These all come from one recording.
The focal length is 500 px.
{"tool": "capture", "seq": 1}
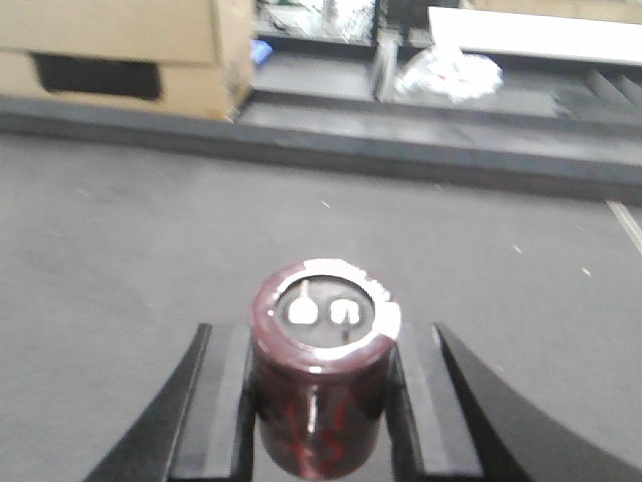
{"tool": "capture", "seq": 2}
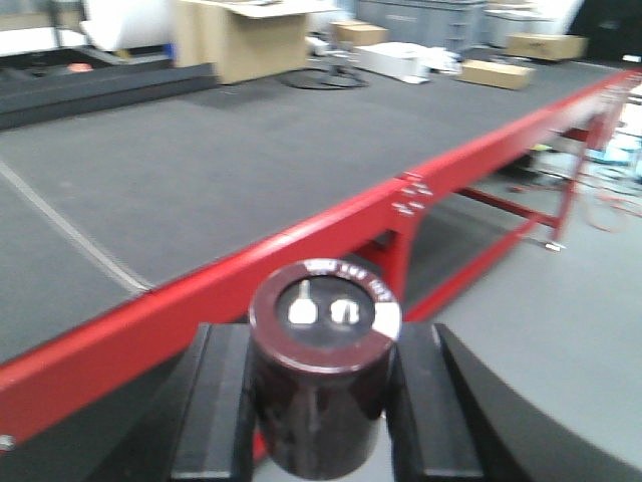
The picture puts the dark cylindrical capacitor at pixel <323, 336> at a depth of 98 mm.
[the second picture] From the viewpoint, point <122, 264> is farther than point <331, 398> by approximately 599 mm.
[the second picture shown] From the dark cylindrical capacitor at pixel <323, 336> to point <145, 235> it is 720 mm.
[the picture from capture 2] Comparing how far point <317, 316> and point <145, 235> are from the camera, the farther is point <145, 235>.
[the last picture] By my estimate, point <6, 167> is 965 mm from the camera.
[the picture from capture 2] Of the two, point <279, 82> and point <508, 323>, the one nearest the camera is point <279, 82>.
